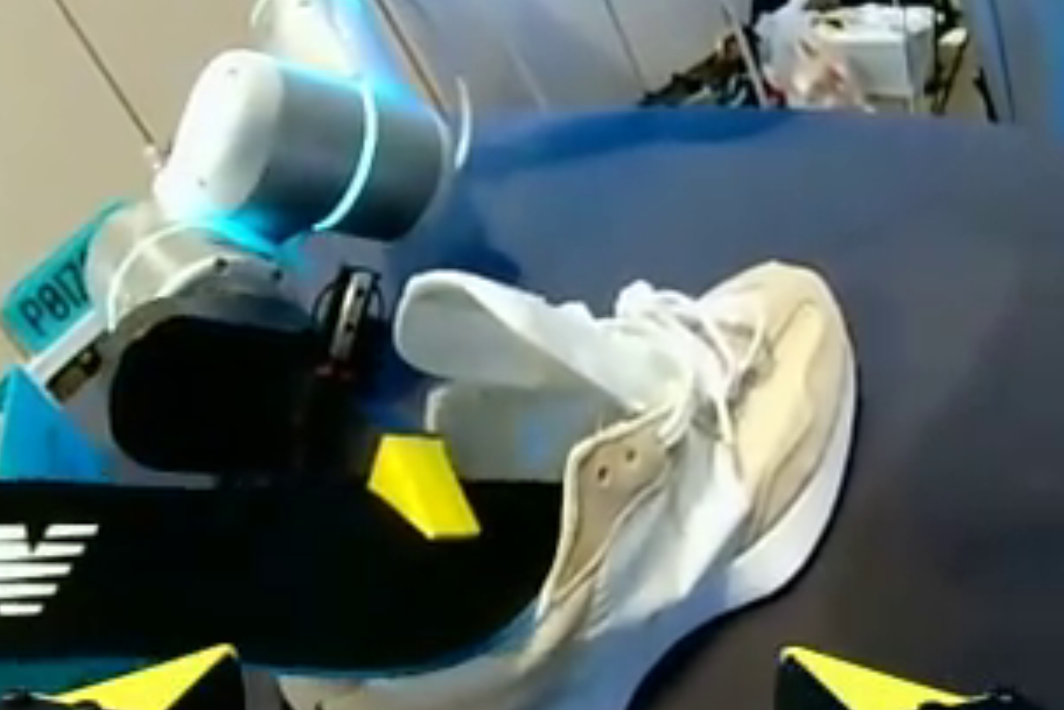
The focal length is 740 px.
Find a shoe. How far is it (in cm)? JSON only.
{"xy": [687, 424], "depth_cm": 24.8}
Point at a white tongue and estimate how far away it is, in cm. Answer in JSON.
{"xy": [477, 330], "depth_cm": 23.8}
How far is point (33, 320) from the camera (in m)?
1.52
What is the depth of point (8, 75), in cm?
170.9
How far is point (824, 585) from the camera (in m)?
0.26
